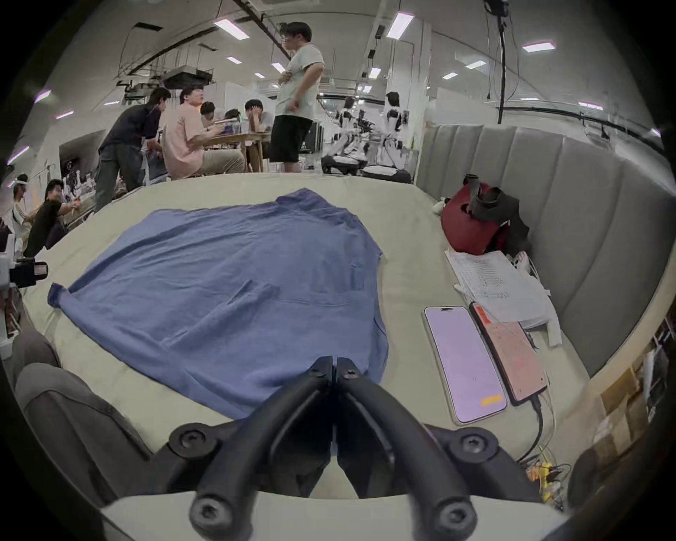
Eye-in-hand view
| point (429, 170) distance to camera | 80.3 cm. |
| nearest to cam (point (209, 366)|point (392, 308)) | Point (209, 366). |
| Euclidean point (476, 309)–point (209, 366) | 34.6 cm. |
